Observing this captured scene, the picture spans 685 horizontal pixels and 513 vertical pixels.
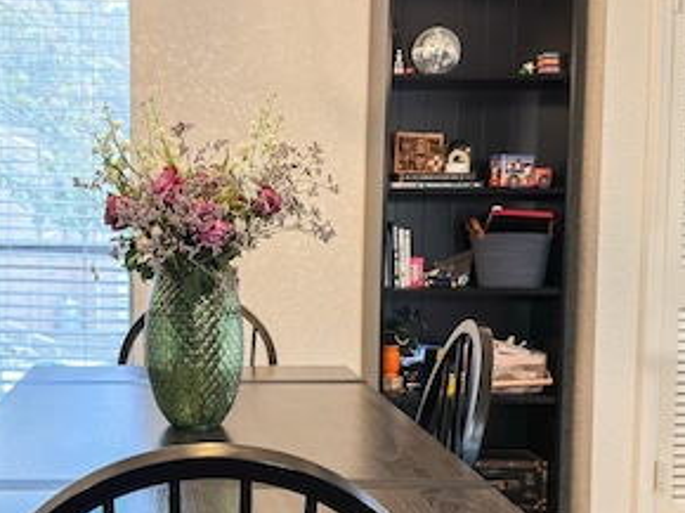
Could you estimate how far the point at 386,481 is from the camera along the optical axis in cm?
148

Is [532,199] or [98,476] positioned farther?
[532,199]

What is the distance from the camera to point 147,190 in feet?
5.27

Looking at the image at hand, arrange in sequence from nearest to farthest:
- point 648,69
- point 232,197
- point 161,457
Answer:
point 161,457 → point 232,197 → point 648,69

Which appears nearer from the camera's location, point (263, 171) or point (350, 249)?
point (263, 171)

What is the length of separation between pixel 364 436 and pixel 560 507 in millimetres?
1841

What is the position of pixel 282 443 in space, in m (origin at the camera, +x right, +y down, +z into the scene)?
(-0.11, 0.34, 1.71)

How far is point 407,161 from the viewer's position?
11.1 ft

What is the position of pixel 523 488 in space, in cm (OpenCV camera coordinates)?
(61, 80, 339)

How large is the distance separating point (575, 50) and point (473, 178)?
514mm

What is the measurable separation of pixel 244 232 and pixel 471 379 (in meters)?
0.57

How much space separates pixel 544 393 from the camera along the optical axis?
3.38 meters

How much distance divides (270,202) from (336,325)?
1.93m

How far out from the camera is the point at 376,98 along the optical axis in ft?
11.2

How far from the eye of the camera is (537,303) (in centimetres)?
358

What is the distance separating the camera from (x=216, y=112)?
3489mm

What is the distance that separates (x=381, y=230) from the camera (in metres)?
3.26

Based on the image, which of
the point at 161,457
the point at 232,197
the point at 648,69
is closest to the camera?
the point at 161,457

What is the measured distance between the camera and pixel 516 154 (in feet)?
11.8

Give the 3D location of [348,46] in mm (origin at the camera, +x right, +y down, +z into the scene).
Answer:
(10, -753, 3570)

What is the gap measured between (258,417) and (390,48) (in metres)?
1.69

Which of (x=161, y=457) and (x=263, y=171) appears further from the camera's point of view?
(x=263, y=171)

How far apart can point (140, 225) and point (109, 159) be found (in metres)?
0.16
